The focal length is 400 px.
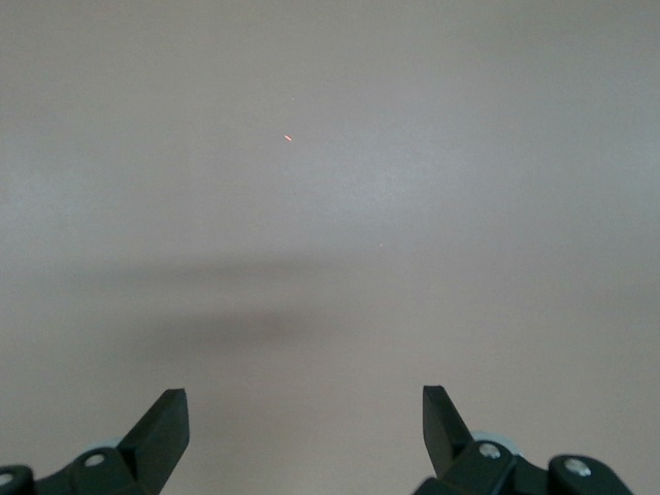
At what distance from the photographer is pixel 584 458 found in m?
0.097

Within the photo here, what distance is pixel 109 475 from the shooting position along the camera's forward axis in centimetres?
9.8

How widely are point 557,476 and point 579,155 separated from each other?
58.4 cm

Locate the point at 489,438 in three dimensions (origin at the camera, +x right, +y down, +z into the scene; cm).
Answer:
(23.4, 28.4, 59.2)

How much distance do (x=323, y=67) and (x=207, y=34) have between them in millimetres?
161

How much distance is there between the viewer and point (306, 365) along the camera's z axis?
0.579 m

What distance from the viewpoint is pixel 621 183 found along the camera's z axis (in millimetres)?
566

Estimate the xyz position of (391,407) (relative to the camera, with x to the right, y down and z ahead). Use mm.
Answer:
(87, 235, 588)

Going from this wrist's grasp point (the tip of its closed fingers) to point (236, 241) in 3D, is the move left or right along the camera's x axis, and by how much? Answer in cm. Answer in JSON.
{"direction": "left", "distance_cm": 12.3}

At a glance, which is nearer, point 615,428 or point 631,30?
point 631,30

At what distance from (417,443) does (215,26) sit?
659mm

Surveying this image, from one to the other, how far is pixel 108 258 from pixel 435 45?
0.540m

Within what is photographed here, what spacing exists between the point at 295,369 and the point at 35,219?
0.420 m

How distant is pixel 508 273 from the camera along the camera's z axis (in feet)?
1.884

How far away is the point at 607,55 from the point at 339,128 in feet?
1.267

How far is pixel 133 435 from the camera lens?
0.116m

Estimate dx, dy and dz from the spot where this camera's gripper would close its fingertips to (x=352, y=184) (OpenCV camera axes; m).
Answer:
(0.038, -0.150, 0.392)

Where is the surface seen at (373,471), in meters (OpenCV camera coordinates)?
(0.062, 0.336, 0.597)

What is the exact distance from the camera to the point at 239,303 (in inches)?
22.34

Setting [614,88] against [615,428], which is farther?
[615,428]

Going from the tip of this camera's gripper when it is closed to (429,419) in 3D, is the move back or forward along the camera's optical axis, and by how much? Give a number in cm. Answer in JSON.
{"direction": "back", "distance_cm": 2.3}

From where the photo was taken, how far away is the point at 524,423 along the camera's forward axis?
59.6 centimetres

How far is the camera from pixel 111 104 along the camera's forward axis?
0.537 m

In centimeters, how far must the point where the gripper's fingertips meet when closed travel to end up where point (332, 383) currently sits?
44.0

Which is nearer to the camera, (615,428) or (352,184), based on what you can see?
(352,184)
